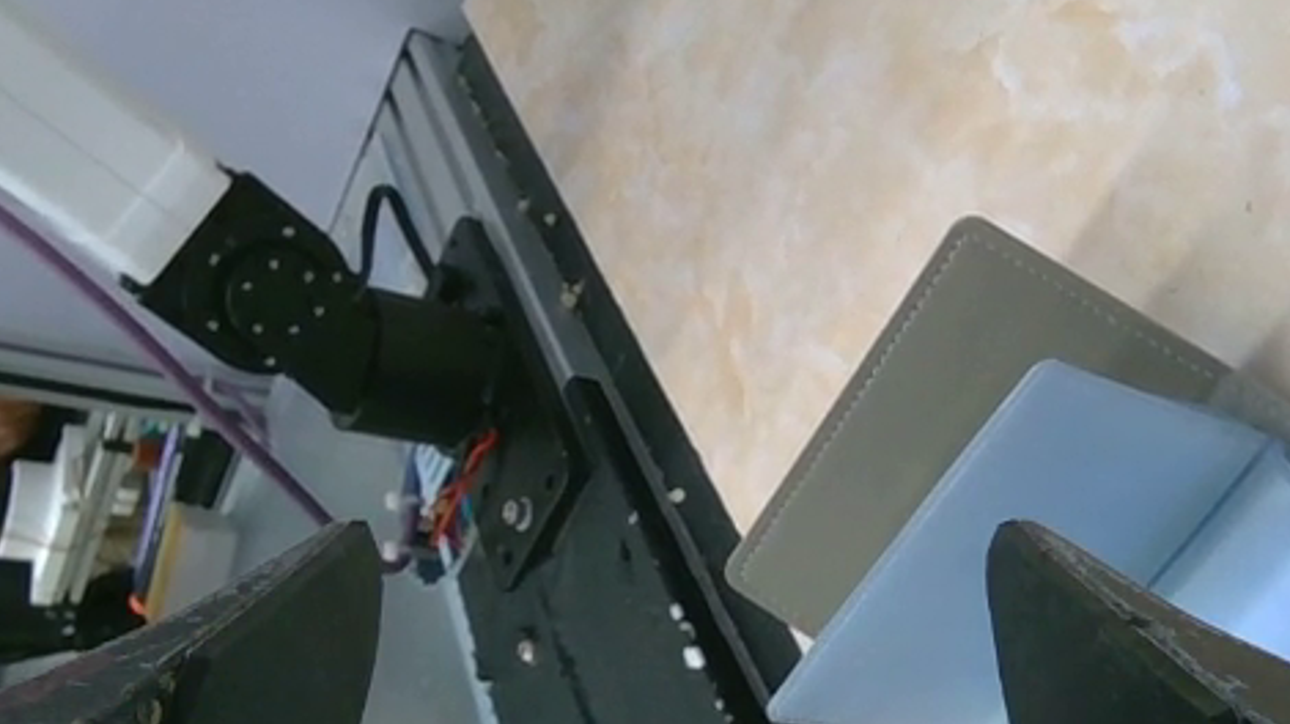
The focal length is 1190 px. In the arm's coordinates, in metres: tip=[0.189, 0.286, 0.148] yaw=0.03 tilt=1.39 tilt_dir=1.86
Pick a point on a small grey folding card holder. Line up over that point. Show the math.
Small grey folding card holder: pixel (1000, 311)
Spot straight below the gripper: (1266, 650)
Error right in the image ~ -0.016 m
Error up in the image ~ 0.064 m
Image right, in the arm's axes = (cos(yaw), sin(yaw)) = (cos(0.03), sin(0.03)) = (1.000, 0.030)
Image up, in the arm's axes = (-sin(yaw), cos(yaw)) = (-0.030, 1.000)
Move = error right * image right + error up * image up = -0.016 * (1.000, 0.030) + 0.064 * (-0.030, 1.000) = (-0.018, 0.064) m
Target = tip + move = (0.189, 0.286) + (-0.018, 0.064) = (0.171, 0.350) m
Length of the move = sqrt((-0.018)**2 + 0.064**2) = 0.066 m
Lined up before the move (within 0.02 m)? 0.066 >= 0.02, so no
